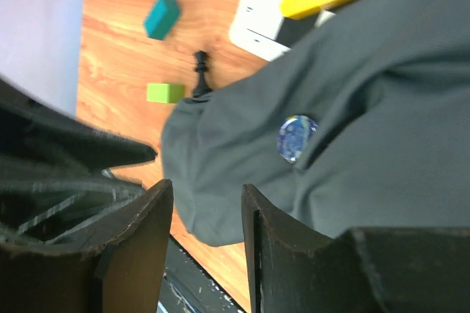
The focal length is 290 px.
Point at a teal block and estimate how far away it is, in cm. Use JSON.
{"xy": [162, 17], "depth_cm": 35.7}
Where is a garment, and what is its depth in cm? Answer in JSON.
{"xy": [390, 74], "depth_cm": 15.6}
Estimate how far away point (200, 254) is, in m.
0.378
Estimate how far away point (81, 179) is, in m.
0.162
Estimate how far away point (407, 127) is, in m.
0.146
